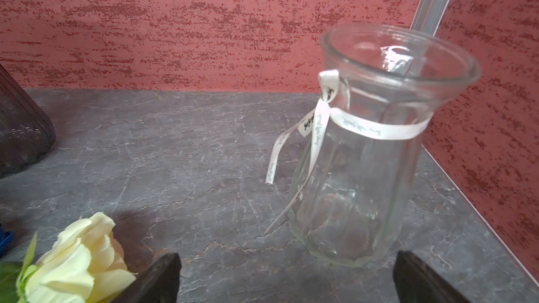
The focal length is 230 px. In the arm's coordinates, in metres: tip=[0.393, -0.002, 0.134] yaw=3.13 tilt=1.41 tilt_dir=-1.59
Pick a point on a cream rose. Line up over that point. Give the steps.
Cream rose: at (80, 276)
Spot straight below the gripper: below the image
Offset right in the image ≈ -0.130 m
Offset up in the image ≈ 0.022 m
Image right, in the arm's axes = (cos(yaw), sin(yaw)) = (cos(3.13), sin(3.13)) = (-1.000, 0.012)
Image up, in the arm's axes = (-sin(yaw), cos(yaw)) = (-0.012, -1.000)
Move = offset right · image right + offset up · image up = -0.130 · (-1.000, 0.012) + 0.022 · (-0.012, -1.000) = (0.130, -0.024) m
New position = tip + move = (0.393, -0.002) + (0.130, -0.024) = (0.523, -0.026) m
Distance to move = √(0.130² + (-0.024)²) = 0.132 m
Lined up before moving (within 0.02 m)? 0.132 ≥ 0.02, so no
